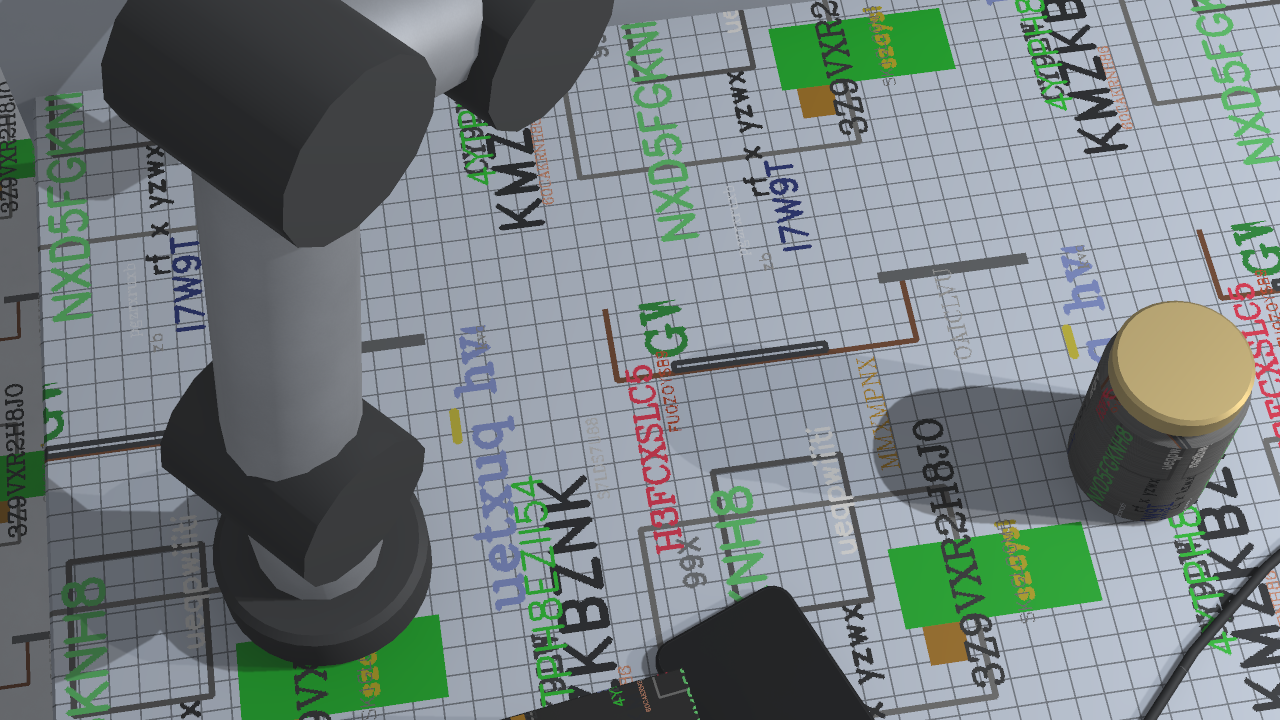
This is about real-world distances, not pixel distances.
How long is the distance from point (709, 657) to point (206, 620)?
0.25m

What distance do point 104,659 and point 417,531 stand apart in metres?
0.17

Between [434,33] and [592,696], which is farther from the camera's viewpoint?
[592,696]

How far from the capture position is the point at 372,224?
3.913 ft

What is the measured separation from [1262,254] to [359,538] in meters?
0.53

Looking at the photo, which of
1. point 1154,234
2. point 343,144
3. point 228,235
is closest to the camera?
point 343,144

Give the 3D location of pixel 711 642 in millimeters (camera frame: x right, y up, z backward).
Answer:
(35, -139, -1071)

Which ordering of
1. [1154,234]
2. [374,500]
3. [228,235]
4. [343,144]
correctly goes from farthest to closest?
[1154,234]
[374,500]
[228,235]
[343,144]

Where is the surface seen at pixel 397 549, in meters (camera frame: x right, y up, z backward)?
(-0.118, -0.092, -1.064)

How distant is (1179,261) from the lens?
46.66 inches

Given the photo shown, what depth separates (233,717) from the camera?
1059 mm

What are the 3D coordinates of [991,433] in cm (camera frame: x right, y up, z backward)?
(18.3, -3.8, -113.5)

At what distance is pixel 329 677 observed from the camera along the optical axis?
1.07 metres

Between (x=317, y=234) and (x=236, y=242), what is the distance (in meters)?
0.05

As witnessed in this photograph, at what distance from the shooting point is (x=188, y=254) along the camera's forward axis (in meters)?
1.18

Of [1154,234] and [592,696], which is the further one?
[1154,234]

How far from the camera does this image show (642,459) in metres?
1.13

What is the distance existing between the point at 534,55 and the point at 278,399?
0.573 ft

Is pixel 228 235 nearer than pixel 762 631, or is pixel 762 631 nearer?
pixel 228 235

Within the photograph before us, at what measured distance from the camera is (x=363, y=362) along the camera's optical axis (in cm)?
115.2

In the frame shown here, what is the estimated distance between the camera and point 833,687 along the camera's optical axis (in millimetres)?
1060

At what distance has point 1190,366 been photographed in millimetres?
1029

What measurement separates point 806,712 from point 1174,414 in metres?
0.23
